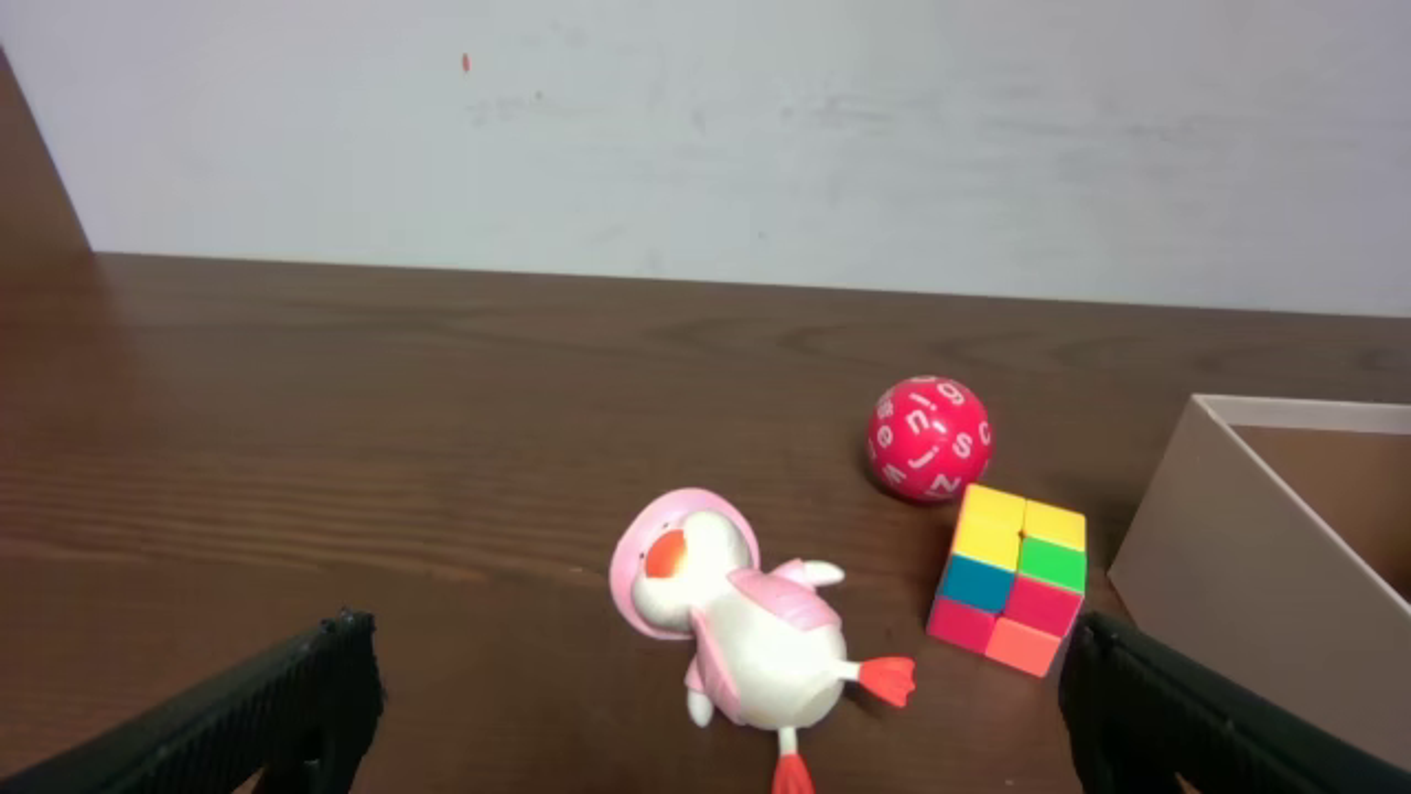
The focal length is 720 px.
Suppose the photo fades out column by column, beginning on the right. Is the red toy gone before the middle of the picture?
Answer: Yes
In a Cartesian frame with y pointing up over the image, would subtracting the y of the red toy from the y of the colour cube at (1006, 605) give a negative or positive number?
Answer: Negative
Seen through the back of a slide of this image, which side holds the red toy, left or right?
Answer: Left
